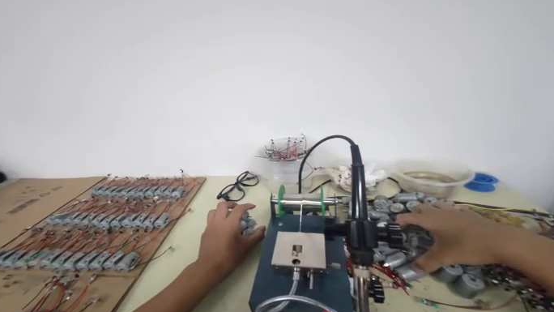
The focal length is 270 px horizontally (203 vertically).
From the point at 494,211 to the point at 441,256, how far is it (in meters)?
0.245

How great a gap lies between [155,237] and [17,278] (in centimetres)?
23.1

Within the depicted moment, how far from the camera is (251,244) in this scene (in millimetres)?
441

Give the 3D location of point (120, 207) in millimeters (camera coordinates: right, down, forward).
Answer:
(-363, 159, 597)

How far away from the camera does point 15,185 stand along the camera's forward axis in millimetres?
818

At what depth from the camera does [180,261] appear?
18.37 inches

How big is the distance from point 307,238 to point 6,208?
0.809 meters

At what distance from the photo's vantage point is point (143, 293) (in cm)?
40.3

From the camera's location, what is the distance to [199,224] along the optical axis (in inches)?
21.95

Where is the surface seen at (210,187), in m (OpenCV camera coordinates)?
(-0.176, 0.109, 0.687)

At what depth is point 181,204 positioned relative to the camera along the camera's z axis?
0.603m

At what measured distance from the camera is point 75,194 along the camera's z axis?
0.693 m

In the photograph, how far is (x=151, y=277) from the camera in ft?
1.414

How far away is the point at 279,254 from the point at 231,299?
5.09 inches

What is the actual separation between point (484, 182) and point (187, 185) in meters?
0.662

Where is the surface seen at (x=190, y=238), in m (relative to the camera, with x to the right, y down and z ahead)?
(-0.168, 0.210, 0.510)

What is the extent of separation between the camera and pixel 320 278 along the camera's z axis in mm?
333
